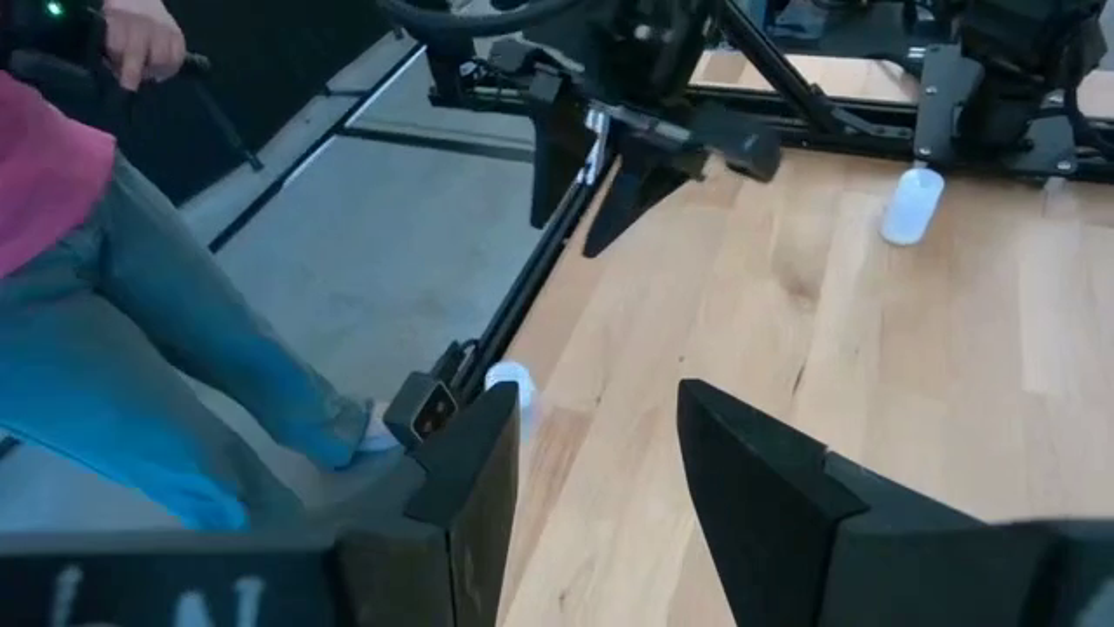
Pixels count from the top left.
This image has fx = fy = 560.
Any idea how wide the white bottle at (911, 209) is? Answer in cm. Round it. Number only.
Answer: 3
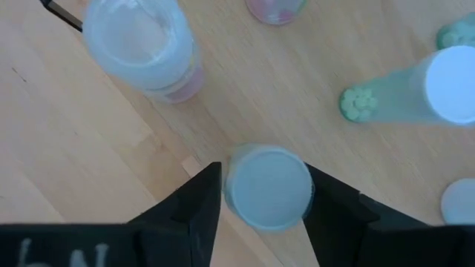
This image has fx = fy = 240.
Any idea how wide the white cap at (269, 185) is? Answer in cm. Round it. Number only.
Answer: 3
